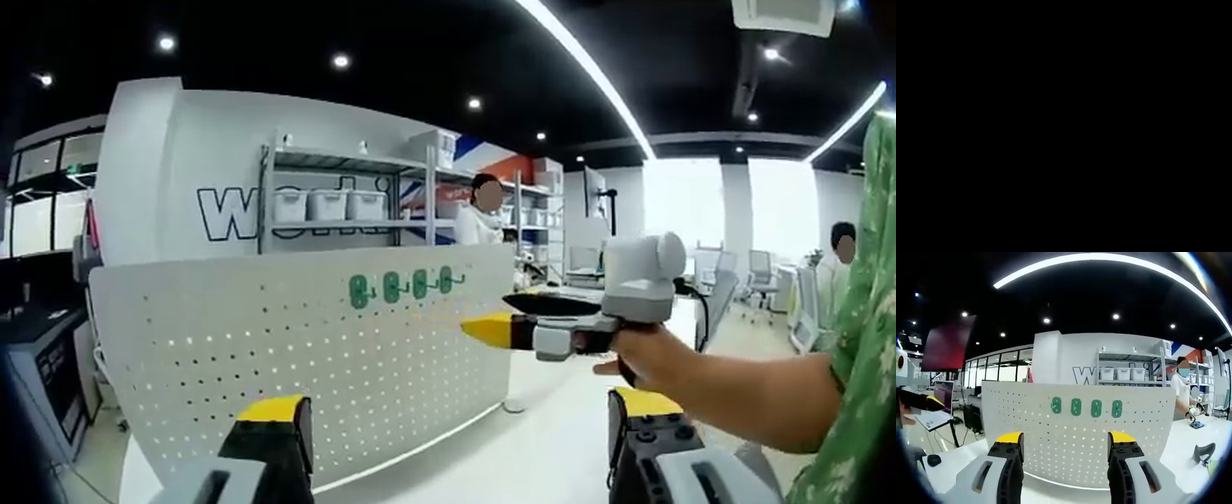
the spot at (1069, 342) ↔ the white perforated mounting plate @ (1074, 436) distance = 285cm
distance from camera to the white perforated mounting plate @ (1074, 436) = 27cm
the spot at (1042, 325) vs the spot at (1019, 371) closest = the spot at (1042, 325)
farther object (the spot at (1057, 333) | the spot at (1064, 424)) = the spot at (1057, 333)
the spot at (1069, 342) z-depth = 285cm
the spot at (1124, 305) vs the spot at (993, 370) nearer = the spot at (1124, 305)
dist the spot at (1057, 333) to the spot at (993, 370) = 346cm
